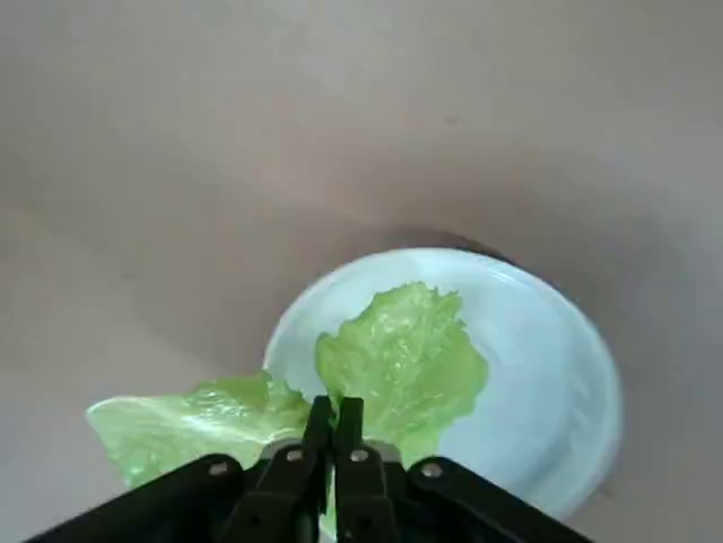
### How far back from the lens is the spot at pixel (136, 421) in cm? Round it.
14 centimeters from the camera.

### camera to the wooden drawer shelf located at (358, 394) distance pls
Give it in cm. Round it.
I don't see a wooden drawer shelf.

### Is it more than 7.9 centimeters from the camera to the crinkly light-green lettuce located at (401, 356)? Write 1 for yes and 0 for no.
1

